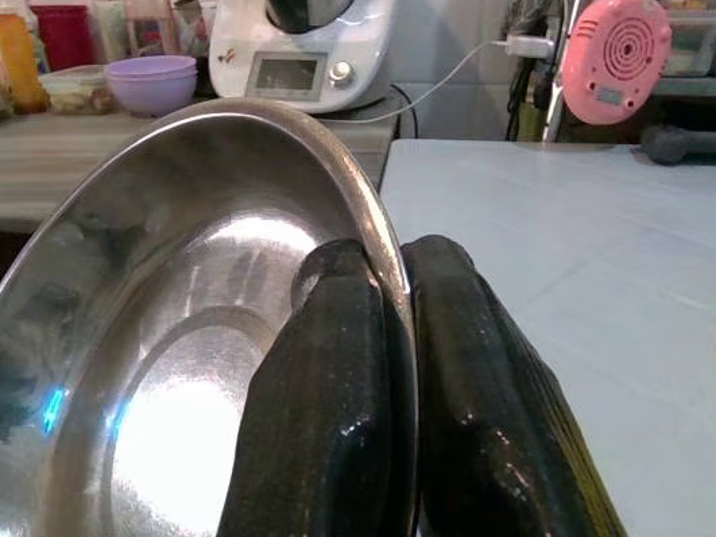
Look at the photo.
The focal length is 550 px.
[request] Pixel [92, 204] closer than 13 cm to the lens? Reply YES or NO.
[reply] NO.
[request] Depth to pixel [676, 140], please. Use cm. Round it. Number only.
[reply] 60
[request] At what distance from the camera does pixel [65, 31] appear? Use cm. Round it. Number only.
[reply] 101
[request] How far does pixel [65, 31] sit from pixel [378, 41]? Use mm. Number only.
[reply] 636
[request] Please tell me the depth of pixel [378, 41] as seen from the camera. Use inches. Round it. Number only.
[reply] 31
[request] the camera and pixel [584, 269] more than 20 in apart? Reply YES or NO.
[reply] NO.
